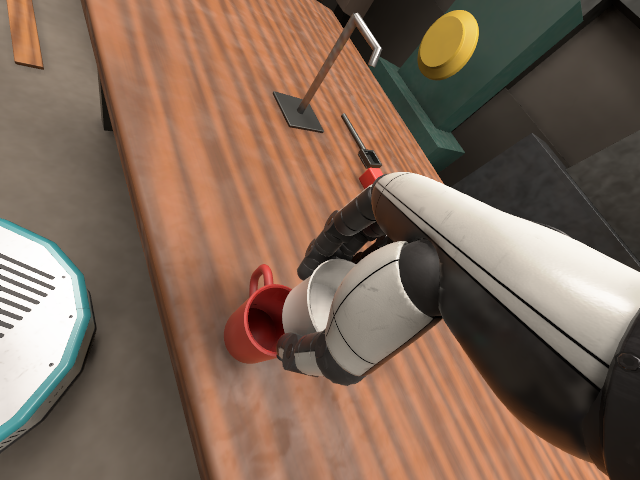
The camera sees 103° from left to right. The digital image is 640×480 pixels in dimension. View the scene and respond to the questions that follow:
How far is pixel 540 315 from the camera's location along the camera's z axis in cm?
6.4

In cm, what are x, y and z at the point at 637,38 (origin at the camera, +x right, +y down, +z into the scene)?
(228.4, -144.9, 183.0)

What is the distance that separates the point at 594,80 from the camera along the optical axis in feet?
6.580

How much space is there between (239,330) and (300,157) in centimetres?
41.4

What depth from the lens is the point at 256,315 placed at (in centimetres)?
34.1

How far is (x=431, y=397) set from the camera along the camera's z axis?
0.451 meters

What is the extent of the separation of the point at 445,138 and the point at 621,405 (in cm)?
220.1

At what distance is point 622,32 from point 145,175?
3.239 meters

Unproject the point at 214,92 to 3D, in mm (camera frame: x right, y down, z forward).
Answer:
(-212, -296, 510)

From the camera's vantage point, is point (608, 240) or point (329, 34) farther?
point (608, 240)

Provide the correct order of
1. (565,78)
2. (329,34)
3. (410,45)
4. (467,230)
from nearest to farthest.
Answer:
1. (467,230)
2. (329,34)
3. (565,78)
4. (410,45)

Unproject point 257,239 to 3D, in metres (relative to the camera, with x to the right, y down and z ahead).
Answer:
(-0.099, -0.001, 0.405)

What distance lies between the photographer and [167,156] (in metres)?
0.386

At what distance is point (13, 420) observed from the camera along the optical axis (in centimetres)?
55.3

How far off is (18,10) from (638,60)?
383.9 cm

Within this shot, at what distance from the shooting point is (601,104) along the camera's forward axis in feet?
6.551

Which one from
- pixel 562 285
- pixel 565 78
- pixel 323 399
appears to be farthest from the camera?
pixel 565 78

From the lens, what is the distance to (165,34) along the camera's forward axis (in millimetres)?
511

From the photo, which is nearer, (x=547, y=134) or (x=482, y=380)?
(x=482, y=380)

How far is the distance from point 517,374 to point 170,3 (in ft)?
2.775

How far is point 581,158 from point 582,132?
208mm

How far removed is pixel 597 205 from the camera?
141.6 centimetres
